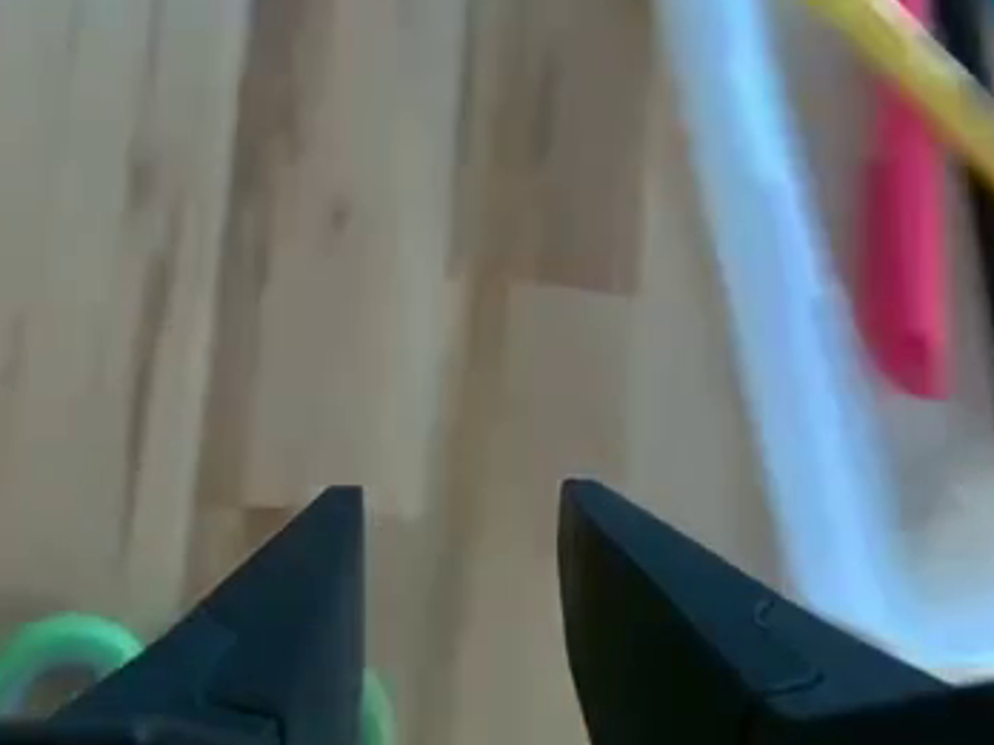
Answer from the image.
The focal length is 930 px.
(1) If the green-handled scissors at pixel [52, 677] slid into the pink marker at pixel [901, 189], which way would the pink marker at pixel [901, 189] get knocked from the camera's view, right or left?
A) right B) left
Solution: A
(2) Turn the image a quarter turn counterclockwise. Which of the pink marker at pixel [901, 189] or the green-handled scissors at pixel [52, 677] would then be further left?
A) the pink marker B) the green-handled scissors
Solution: A
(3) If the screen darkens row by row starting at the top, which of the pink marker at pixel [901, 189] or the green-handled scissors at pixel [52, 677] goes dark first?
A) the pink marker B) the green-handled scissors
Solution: A
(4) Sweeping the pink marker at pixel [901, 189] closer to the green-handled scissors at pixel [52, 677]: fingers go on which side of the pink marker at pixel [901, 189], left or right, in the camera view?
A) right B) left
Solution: A
